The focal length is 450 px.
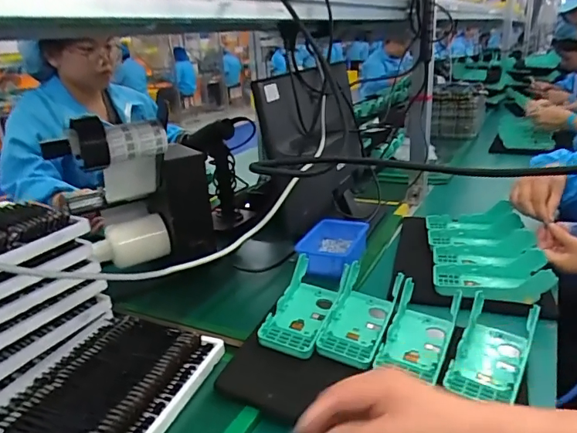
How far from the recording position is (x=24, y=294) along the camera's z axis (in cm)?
57.1

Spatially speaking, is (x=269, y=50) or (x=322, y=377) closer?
(x=322, y=377)

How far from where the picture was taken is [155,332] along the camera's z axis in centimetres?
62.1

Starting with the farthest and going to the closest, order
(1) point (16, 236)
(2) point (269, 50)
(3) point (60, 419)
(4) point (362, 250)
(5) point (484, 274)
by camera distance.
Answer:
(2) point (269, 50) → (4) point (362, 250) → (5) point (484, 274) → (1) point (16, 236) → (3) point (60, 419)

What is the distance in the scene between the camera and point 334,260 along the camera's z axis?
2.451ft

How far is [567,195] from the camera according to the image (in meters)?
0.887

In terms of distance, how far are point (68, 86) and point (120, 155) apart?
2.220 ft

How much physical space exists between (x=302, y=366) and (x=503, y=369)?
0.245 m

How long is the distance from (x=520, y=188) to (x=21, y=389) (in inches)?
33.41

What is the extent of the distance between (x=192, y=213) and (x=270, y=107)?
22.8cm

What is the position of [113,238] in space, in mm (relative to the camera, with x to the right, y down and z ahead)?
(-300, 38, 776)

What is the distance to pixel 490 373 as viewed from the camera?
54.6cm

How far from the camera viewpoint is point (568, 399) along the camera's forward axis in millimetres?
790

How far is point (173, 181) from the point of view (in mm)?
751

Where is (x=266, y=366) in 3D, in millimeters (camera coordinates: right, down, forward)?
(-27, 189, 571)

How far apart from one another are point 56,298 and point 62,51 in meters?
0.765

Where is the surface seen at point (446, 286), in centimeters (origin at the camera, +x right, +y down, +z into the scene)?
(25.4, 11.2, 72.8)

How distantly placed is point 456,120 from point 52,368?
153.4 centimetres

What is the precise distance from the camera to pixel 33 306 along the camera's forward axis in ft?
1.922

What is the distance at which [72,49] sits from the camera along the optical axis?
1.117 metres

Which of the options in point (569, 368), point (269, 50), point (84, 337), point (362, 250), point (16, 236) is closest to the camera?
point (16, 236)

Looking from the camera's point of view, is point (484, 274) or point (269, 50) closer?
point (484, 274)

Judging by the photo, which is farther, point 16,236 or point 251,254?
point 251,254
